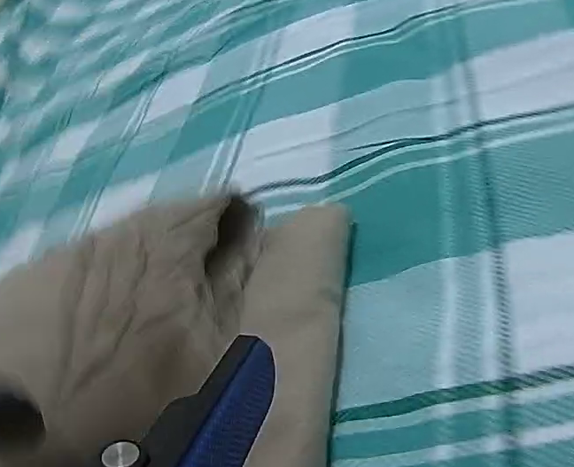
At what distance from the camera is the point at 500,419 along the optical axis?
0.160 m

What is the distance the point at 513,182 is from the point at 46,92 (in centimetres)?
90.1

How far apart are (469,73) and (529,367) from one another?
0.227 m

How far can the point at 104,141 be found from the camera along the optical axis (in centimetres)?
58.4

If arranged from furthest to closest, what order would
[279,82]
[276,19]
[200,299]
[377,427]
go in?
[276,19], [279,82], [200,299], [377,427]

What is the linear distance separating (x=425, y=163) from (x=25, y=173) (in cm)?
57.5

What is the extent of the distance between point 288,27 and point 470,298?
41.2 cm

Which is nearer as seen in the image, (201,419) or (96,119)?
(201,419)

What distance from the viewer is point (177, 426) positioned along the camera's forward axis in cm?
9.1

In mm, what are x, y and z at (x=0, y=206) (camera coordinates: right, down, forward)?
(-384, -27, 648)

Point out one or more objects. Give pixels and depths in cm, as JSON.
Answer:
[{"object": "pants", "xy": [156, 325], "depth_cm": 24.8}]

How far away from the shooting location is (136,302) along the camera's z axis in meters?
0.263

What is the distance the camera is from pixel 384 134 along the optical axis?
334 mm

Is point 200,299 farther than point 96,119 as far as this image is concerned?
No

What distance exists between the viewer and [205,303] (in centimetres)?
25.5

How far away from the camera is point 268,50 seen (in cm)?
51.9

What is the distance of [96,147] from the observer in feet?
1.931

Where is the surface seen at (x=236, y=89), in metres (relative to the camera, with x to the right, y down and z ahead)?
(-0.051, -0.130, 0.495)
